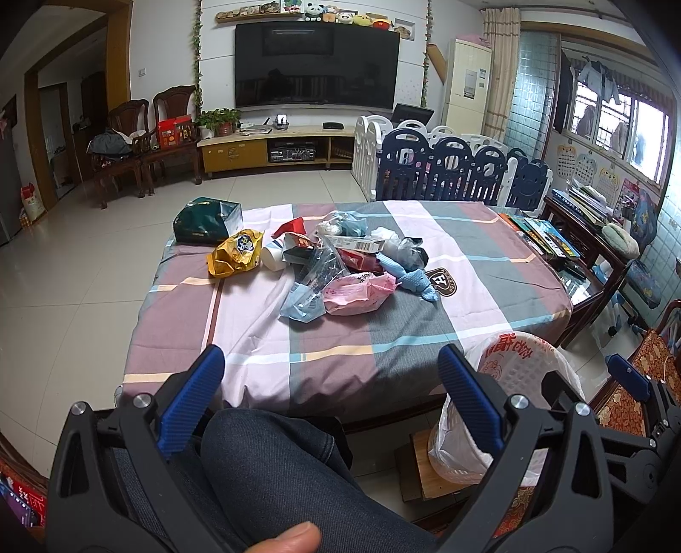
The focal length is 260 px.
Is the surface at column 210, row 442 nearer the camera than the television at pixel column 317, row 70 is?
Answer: Yep.
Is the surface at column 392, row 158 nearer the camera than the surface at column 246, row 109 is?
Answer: Yep.
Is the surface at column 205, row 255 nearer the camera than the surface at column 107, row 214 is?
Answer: Yep.
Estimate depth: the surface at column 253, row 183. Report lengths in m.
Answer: 2.14 meters.
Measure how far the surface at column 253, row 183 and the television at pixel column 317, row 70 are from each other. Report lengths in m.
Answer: 1.35 meters.
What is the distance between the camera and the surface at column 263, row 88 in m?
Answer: 2.06 meters.
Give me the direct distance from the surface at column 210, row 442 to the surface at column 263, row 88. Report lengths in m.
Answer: 2.78 meters.
